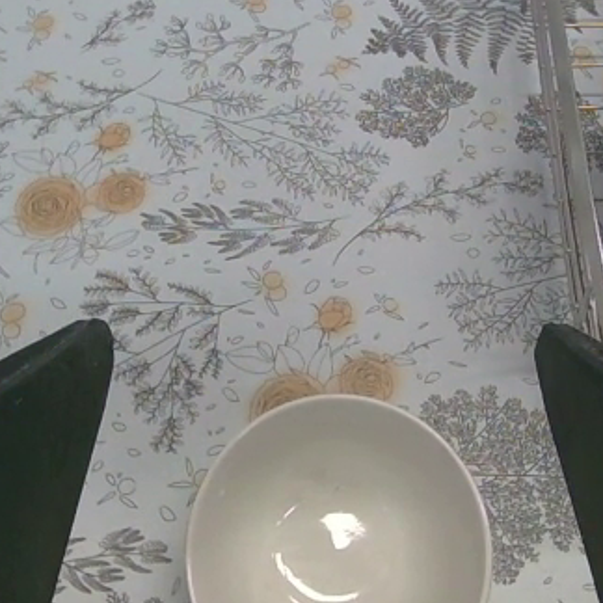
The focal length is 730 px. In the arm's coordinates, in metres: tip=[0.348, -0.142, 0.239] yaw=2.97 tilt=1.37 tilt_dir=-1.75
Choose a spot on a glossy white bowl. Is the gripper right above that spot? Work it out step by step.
Glossy white bowl: at (341, 548)
Going straight down, the gripper lands at: (314, 509)
Error right in the image ≈ 0.012 m
Error up in the image ≈ -0.016 m
Image right, in the arm's axes = (cos(yaw), sin(yaw)) = (cos(2.97), sin(2.97)) = (-0.985, 0.171)
Image up, in the arm's axes = (-sin(yaw), cos(yaw)) = (-0.171, -0.985)
Move = error right * image right + error up * image up = 0.012 * (-0.985, 0.171) + (-0.016) * (-0.171, -0.985) = (-0.009, 0.018) m
Target = tip + move = (0.348, -0.142) + (-0.009, 0.018) = (0.339, -0.124) m
Distance to move = sqrt((-0.009)^2 + 0.018^2) = 0.02012 m
Lined up (within 0.02 m)? 0.02012 >= 0.02, so no
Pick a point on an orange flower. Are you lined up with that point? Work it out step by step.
Orange flower: at (49, 207)
Going straight down, the gripper lands at: (314, 509)
Error right in the image ≈ -0.153 m
Error up in the image ≈ 0.162 m
Image right, in the arm's axes = (cos(yaw), sin(yaw)) = (cos(2.97), sin(2.97)) = (-0.985, 0.171)
Image up, in the arm's axes = (-sin(yaw), cos(yaw)) = (-0.171, -0.985)
Move = error right * image right + error up * image up = -0.153 * (-0.985, 0.171) + 0.162 * (-0.171, -0.985) = (0.123, -0.186) m
Target = tip + move = (0.348, -0.142) + (0.123, -0.186) = (0.471, -0.328) m
Distance to move = sqrt(0.123^2 + (-0.186)^2) = 0.223 m
Lined up (within 0.02 m)? 0.223 >= 0.02, so no
